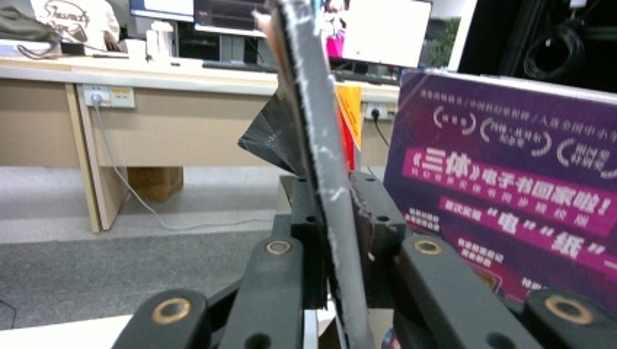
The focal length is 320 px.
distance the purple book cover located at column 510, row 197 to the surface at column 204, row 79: 4.2 feet
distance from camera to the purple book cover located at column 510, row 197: 0.7 feet
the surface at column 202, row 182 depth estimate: 6.5 feet
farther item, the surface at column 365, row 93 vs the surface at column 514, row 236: the surface at column 365, row 93
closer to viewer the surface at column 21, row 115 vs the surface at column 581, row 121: the surface at column 581, row 121
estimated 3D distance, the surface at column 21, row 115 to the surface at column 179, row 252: 2.6 feet
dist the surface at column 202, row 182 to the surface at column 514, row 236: 6.4 feet
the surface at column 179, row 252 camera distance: 4.5 feet
